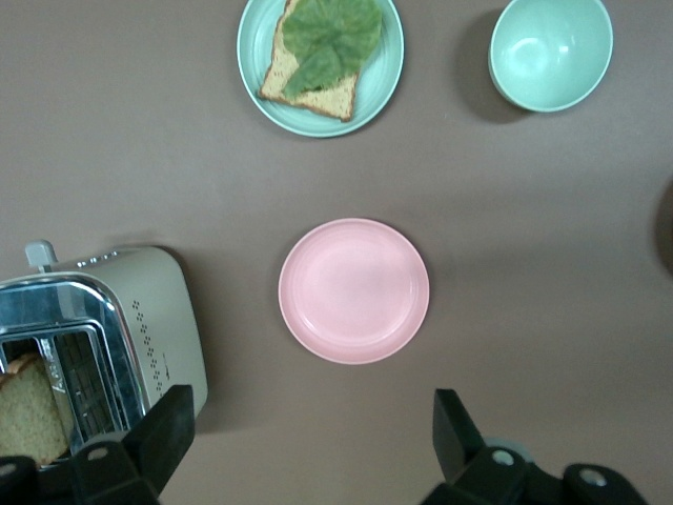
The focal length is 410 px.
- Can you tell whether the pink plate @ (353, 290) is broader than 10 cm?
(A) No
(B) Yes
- B
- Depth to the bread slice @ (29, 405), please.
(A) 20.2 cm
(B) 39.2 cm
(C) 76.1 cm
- B
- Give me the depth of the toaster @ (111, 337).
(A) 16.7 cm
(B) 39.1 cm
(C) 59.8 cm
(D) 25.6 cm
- B
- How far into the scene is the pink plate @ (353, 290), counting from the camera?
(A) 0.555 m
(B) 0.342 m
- A
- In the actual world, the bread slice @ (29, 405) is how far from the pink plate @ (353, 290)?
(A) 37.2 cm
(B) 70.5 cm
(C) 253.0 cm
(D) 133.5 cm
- A
